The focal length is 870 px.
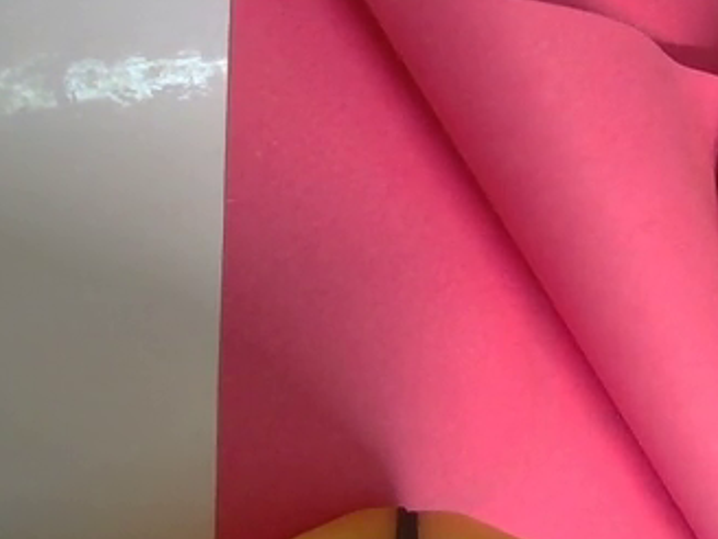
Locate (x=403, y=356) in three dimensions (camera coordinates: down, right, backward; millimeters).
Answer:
(9, 5, -92)

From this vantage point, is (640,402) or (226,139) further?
(640,402)

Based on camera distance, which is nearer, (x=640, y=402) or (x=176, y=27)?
(x=176, y=27)

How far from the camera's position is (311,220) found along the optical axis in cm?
8.2

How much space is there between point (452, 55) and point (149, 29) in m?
0.03

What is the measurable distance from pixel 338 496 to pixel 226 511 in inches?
0.50

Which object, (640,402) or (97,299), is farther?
(640,402)

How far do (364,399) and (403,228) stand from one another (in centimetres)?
1.8

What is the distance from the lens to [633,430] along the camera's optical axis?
110mm

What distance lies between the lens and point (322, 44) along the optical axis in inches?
3.10

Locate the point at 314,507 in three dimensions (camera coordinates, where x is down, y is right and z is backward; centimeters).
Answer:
(2.4, -0.4, -8.9)

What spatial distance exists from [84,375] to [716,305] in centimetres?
7.0

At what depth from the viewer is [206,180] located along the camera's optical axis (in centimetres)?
7.5

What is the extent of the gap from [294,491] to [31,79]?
0.05 metres

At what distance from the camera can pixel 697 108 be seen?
0.10 metres

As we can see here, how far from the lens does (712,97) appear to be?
10.4 cm

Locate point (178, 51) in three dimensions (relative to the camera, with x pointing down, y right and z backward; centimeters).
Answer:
(-1.8, -1.5, -7.1)

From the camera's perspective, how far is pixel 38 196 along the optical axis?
0.220ft

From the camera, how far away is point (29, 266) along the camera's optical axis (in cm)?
6.8

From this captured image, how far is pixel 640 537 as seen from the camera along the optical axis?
0.12 m

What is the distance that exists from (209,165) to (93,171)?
10 millimetres
